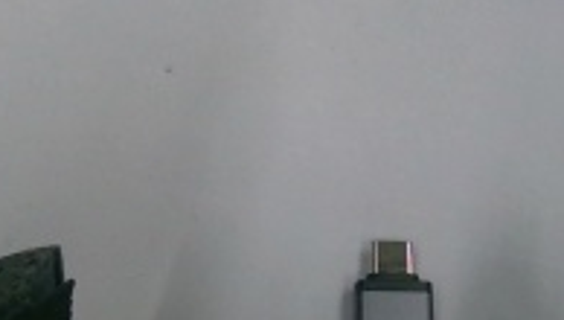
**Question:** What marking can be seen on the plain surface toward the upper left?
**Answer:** There is a tiny dark speck on it.

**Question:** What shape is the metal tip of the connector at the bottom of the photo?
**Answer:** It looks like a short, roughly rectangular block.

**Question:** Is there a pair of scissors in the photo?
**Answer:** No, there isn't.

**Question:** Looking at this photo, what's the depth of the surface at 1,295, in inches? Leave out the unit.
**Answer:** 3.0

